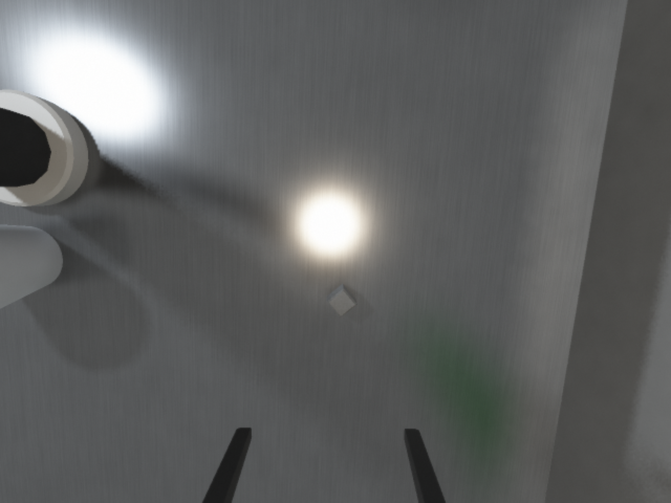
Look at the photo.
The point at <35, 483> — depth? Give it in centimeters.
approx. 33.5 centimeters
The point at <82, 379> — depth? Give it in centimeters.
approx. 32.0 centimeters
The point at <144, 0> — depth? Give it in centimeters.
approx. 27.2 centimeters
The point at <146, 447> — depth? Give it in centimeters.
approx. 33.2 centimeters
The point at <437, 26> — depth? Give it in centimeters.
approx. 28.1 centimeters
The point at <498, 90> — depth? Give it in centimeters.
approx. 29.0 centimeters
